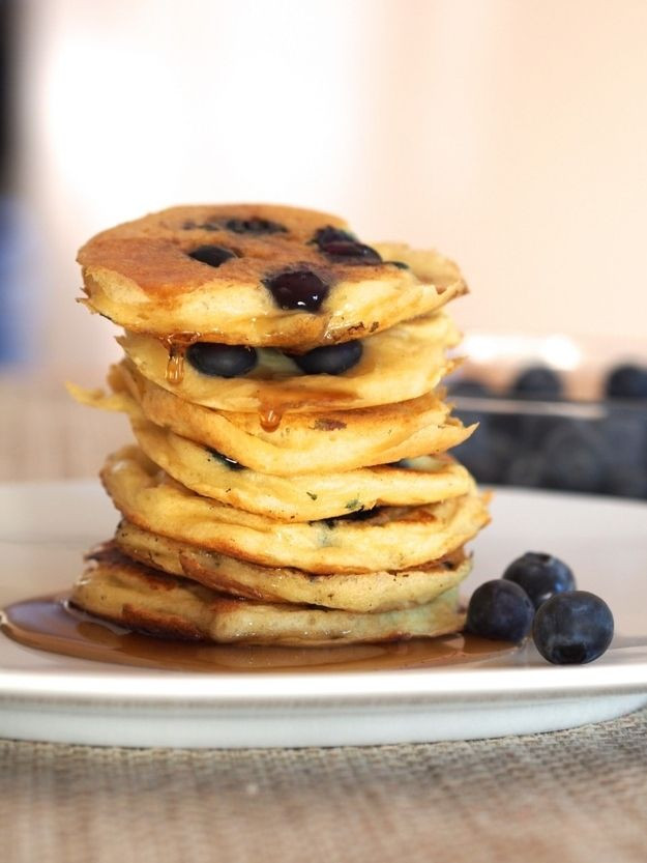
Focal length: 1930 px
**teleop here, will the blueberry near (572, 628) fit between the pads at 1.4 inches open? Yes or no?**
Yes.

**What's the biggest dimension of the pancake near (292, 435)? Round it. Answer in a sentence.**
Tip to tip, the pancake near (292, 435) measures about 3 inches.

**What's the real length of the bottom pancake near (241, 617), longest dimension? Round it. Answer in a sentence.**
The actual length of the bottom pancake near (241, 617) is close to 3 inches.

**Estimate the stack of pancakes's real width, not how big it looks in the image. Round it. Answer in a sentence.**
The true width of the stack of pancakes is 3 inches.

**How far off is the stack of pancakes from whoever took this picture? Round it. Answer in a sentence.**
The stack of pancakes appears at a camera distance of 14 inches.

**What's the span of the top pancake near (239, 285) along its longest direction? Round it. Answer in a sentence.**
In real life, the top pancake near (239, 285) is about 3 inches long.

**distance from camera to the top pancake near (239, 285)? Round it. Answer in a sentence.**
Measured from the camera, the top pancake near (239, 285) is 14 inches away.

